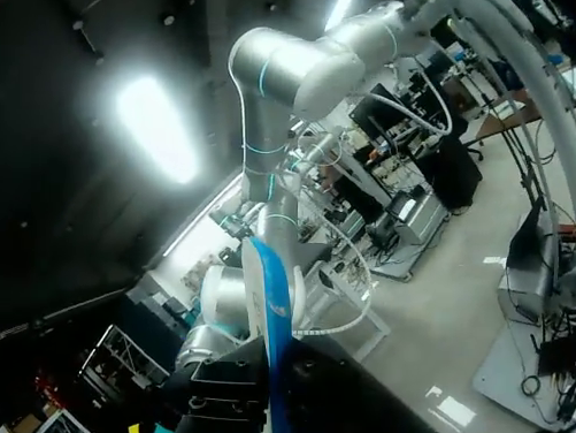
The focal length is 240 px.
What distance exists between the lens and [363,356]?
125.1 centimetres

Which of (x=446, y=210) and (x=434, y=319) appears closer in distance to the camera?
(x=434, y=319)

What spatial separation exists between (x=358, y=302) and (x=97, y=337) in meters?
4.006

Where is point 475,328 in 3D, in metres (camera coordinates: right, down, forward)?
(0.895, 0.486, 0.795)

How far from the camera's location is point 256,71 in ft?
1.031

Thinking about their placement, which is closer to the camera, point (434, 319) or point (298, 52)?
point (298, 52)

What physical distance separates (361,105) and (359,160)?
509 mm

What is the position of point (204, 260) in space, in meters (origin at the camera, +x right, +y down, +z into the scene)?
(-1.412, 0.726, 3.873)

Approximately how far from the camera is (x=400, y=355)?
1.066 m

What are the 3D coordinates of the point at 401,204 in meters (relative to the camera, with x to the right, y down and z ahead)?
(0.869, -0.110, 1.719)

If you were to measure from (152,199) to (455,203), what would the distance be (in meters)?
3.741

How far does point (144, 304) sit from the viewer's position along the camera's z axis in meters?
1.516

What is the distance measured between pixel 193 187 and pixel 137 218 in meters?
1.155

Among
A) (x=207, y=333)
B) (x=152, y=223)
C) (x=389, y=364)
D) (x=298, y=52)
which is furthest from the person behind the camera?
(x=152, y=223)

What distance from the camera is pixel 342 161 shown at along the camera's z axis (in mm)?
1958

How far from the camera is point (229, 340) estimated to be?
1.193 ft

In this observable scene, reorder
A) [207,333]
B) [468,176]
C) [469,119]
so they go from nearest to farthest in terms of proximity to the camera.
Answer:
[207,333] < [468,176] < [469,119]

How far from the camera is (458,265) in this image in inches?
48.72

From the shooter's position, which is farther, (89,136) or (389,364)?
(89,136)

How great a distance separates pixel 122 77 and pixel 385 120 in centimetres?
225.3

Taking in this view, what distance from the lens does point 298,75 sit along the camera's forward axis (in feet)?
0.961

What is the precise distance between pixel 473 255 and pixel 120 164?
128.93 inches

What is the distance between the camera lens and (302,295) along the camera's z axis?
380 millimetres
